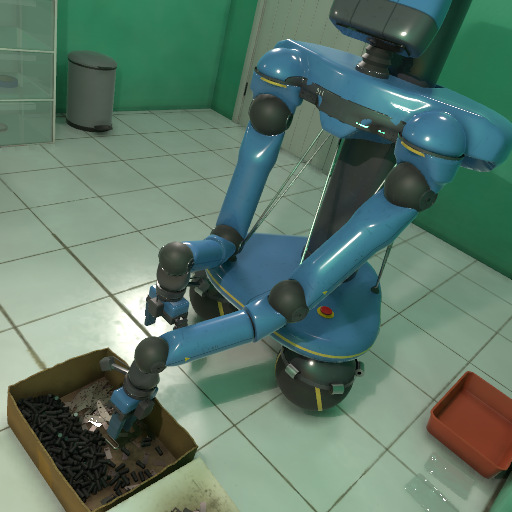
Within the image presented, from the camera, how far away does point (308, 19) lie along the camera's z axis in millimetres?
2771

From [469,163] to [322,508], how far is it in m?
0.87

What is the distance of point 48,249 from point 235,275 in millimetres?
750

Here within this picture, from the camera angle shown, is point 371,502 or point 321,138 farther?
point 321,138

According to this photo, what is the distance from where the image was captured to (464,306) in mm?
2012

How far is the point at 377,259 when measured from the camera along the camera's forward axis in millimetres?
2174

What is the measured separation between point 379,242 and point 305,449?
0.58 meters

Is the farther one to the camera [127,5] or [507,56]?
[127,5]

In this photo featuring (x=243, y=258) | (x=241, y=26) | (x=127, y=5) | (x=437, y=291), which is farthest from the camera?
(x=241, y=26)

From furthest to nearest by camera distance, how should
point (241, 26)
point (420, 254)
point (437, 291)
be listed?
point (241, 26) > point (420, 254) > point (437, 291)

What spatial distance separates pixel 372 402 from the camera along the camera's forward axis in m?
1.41

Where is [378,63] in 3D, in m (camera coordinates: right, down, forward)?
(0.268, -0.421, 1.031)

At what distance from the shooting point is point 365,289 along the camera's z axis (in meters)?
1.42

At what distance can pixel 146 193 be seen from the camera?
2.16 metres

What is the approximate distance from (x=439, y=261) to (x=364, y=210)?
4.784 ft

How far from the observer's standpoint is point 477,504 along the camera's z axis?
1.20 meters

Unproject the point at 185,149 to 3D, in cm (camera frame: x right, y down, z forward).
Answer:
(-40.7, -61.5, 272.3)

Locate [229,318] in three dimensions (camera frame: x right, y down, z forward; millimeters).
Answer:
(-57, 134, 1013)

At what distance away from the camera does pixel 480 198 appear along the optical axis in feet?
7.70

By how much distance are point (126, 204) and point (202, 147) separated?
918 millimetres

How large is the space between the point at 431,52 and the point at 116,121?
2.17m

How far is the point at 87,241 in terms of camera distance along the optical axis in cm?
174.2
